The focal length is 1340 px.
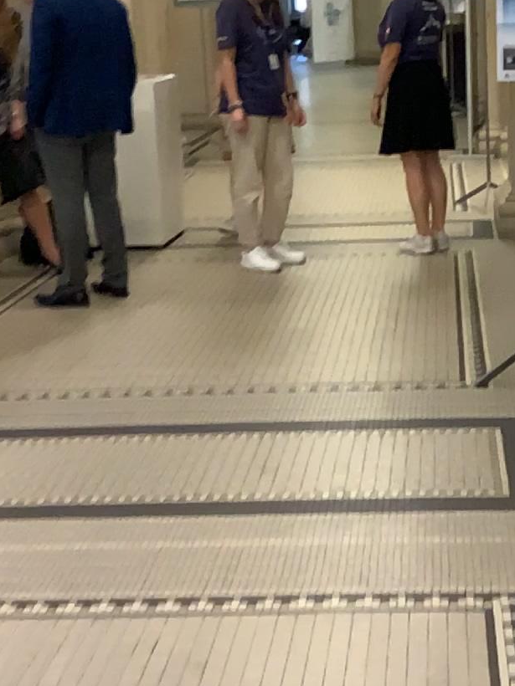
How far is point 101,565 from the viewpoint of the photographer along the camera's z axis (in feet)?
11.6

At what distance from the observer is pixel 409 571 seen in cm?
339

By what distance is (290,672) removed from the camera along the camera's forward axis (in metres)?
2.95

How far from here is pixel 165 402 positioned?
4.76m

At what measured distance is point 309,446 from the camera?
424 cm

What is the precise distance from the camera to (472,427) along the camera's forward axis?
425 centimetres

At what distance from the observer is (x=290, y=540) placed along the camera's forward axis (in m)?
3.65
